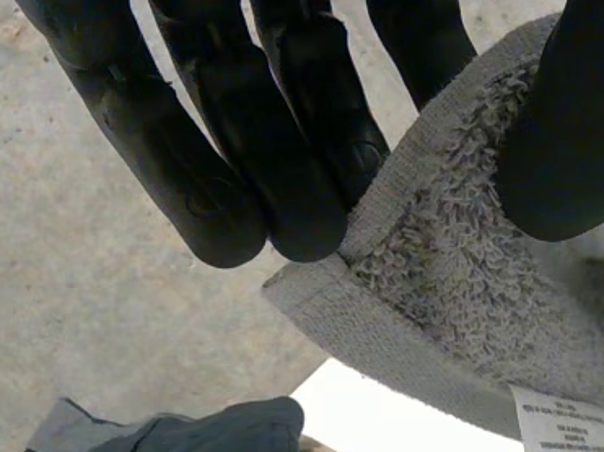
please estimate depth for the point at (318, 446)
A) 18.9 cm
B) 36.5 cm
B)
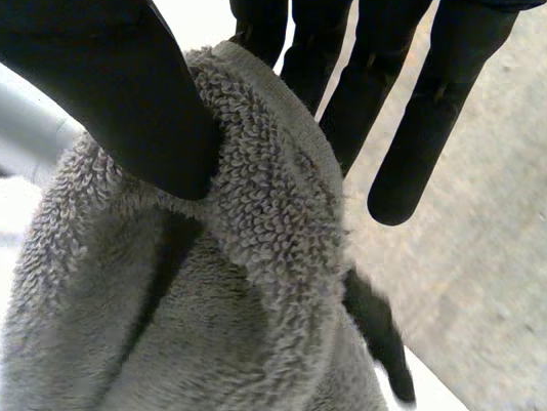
please estimate depth for the point at (495, 250)
A) 66.2 cm
B) 30.8 cm
A)
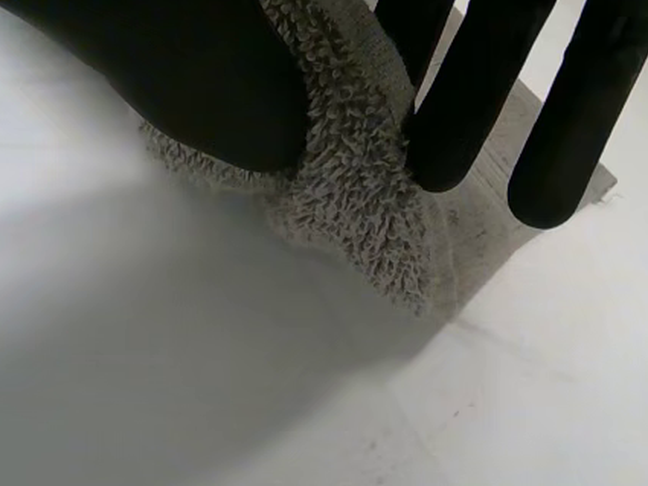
please estimate depth for the point at (136, 159)
A) 20.2 cm
B) 10.1 cm
A)
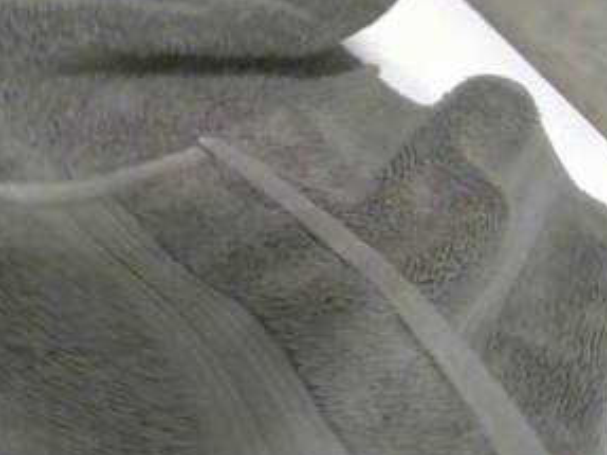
please estimate depth for the point at (589, 17)
A) 121.2 cm
B) 60.2 cm
B)
